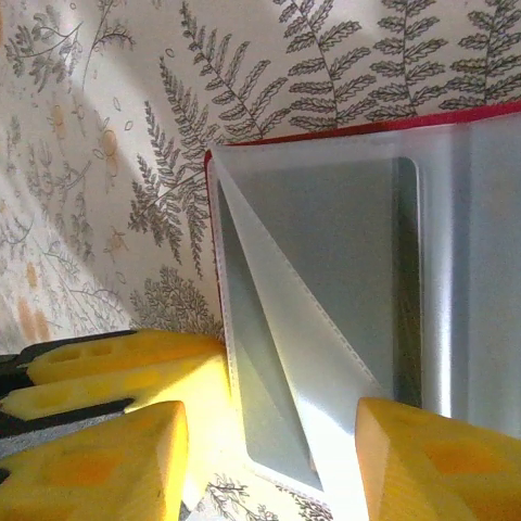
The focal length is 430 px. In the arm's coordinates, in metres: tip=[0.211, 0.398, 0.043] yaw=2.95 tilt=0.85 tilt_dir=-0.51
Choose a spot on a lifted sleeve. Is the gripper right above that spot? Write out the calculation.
Lifted sleeve: pixel (296, 326)
Where the gripper would land: (325, 392)
Gap right in the picture ≈ -0.009 m
Gap up in the picture ≈ 0.016 m
Picture right, in the arm's axes = (cos(yaw), sin(yaw)) = (cos(2.95), sin(2.95)) = (-0.982, 0.190)
Picture up, in the arm's axes = (-sin(yaw), cos(yaw)) = (-0.190, -0.982)
Move = gap right × picture right + gap up × picture up = -0.009 × (-0.982, 0.190) + 0.016 × (-0.190, -0.982) = (0.006, -0.017) m
Goal = tip + move = (0.211, 0.398) + (0.006, -0.017) = (0.217, 0.381) m
Length of the move = √(0.006² + (-0.017)²) = 0.018 m
Lined up (within 0.02 m)? 0.018 < 0.02, so yes
